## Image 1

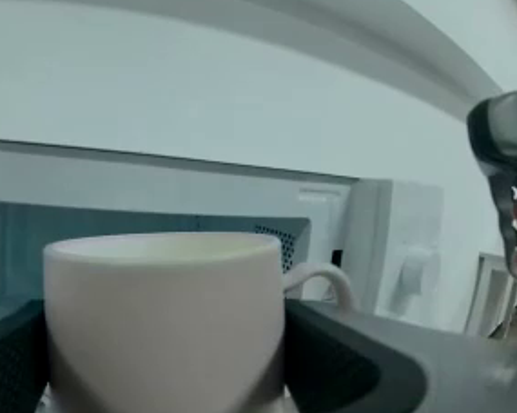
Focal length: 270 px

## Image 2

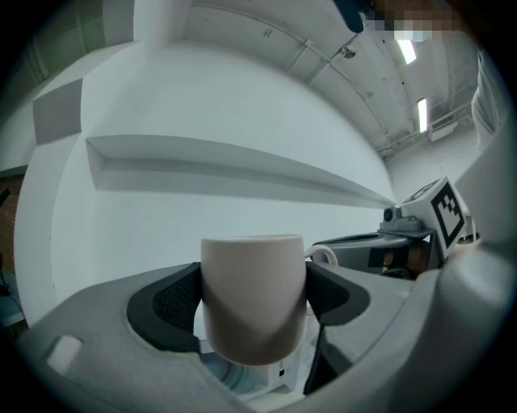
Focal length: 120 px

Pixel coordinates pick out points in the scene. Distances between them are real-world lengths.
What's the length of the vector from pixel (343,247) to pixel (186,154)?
About 21.9 inches
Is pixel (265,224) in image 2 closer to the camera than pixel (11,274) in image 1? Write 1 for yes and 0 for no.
0
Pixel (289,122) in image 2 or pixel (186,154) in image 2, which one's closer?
Pixel (186,154) in image 2
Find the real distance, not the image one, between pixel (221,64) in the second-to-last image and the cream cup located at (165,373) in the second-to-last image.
About 22.0 inches
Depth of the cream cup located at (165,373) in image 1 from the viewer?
About 2.3 inches
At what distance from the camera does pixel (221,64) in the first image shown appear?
About 20.0 inches
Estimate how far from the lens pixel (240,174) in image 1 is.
About 6.7 inches
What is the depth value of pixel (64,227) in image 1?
About 12.8 inches
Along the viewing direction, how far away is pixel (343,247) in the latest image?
About 3.9 inches
